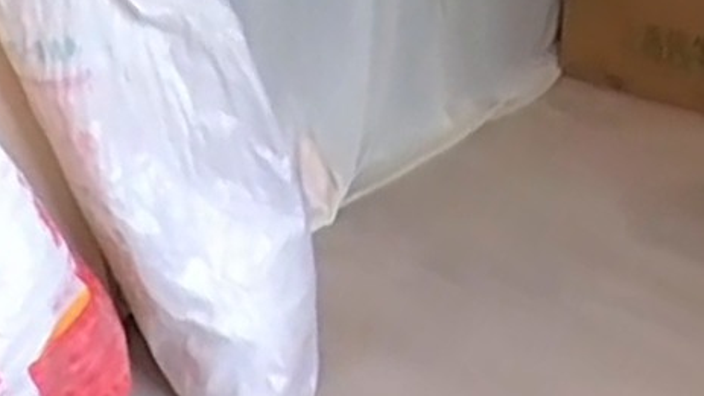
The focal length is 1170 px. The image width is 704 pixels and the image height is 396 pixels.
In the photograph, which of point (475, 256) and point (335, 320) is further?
point (475, 256)

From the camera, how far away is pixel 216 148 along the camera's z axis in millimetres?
1332

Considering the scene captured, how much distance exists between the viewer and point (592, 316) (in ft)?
5.626

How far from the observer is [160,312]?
1402 mm

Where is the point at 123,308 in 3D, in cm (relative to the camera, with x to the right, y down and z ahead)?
(-29.4, 14.3, 149.6)

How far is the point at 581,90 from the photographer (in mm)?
1985

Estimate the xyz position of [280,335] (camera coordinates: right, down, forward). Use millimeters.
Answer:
(-86, 165, 1407)

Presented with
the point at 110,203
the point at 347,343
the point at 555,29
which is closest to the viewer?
the point at 110,203

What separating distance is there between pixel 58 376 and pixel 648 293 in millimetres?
838

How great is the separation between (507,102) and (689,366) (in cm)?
67.2

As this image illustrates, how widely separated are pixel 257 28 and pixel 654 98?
66.7 cm

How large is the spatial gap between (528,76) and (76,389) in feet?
3.893

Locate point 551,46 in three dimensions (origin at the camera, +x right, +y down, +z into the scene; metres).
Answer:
(0.386, -0.295, 2.340)

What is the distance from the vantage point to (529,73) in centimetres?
219.5

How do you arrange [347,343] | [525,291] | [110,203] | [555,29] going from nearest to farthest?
1. [110,203]
2. [347,343]
3. [525,291]
4. [555,29]

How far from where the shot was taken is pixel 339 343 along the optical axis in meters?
1.630

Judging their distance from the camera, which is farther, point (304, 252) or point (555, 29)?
point (555, 29)

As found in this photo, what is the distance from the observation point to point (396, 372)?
5.327 feet

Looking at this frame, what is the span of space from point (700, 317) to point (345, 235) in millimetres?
504

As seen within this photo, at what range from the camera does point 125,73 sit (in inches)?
49.41

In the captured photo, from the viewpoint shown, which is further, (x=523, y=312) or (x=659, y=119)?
(x=659, y=119)

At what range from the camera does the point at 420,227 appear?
1872mm

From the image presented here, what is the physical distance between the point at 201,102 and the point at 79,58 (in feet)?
0.487
